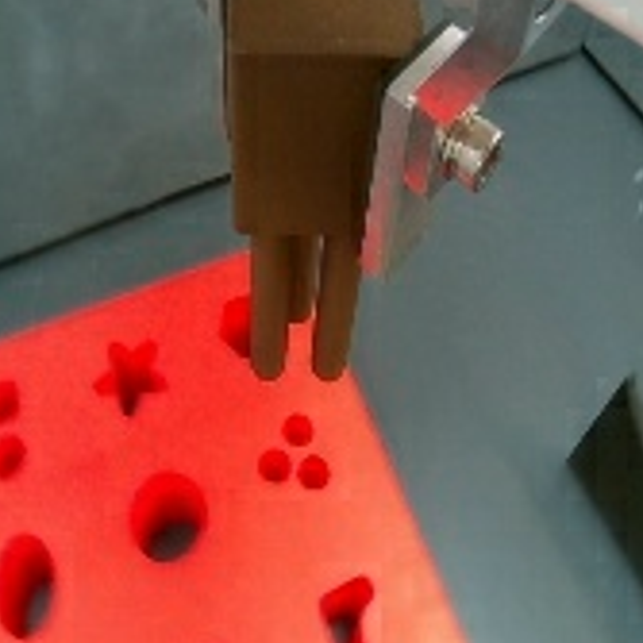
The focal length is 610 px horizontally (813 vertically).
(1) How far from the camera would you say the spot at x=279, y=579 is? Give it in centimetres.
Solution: Approximately 28.7 cm.
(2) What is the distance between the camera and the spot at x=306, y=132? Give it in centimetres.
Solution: Approximately 12.6 cm.
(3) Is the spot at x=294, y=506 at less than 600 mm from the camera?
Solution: Yep.
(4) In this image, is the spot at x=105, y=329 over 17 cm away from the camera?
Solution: Yep.
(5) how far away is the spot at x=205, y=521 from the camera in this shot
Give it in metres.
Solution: Approximately 0.308 m.
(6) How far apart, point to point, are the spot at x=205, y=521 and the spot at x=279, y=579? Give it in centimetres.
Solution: Approximately 4.7 cm.
